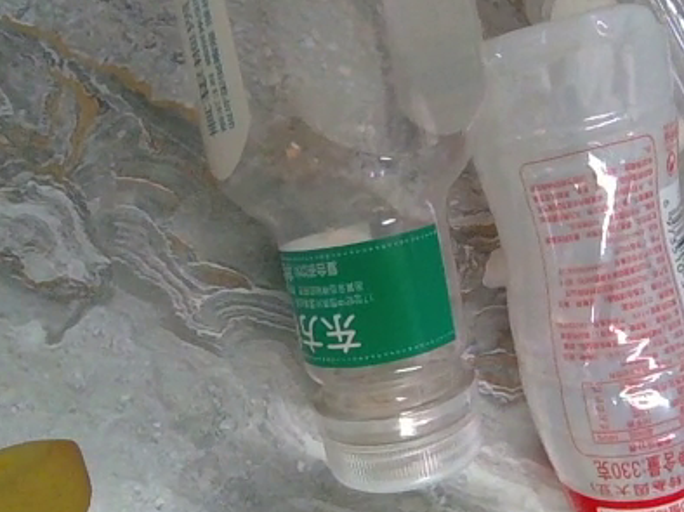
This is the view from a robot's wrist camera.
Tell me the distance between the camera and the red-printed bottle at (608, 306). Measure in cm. around 16.9 cm
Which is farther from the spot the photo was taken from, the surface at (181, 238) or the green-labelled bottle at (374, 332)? the surface at (181, 238)
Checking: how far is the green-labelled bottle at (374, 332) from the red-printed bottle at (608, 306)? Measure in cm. around 6.3 cm
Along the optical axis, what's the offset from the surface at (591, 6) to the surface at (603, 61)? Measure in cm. around -2.7 cm
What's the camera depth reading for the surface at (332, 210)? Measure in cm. around 14.4 cm
